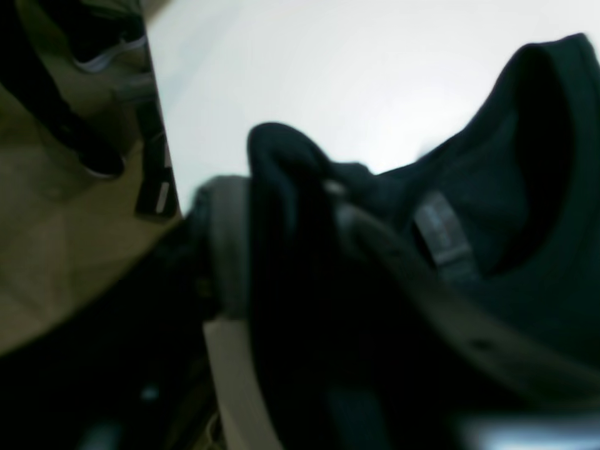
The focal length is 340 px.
The distance between the lens and the small tag at (444, 241) is 6.9 inches.
The camera's distance to pixel (91, 85) is greater than its distance to pixel (389, 121) by 34.1 inches.
From where the picture was taken, pixel (66, 185) is about 40.4 inches away.
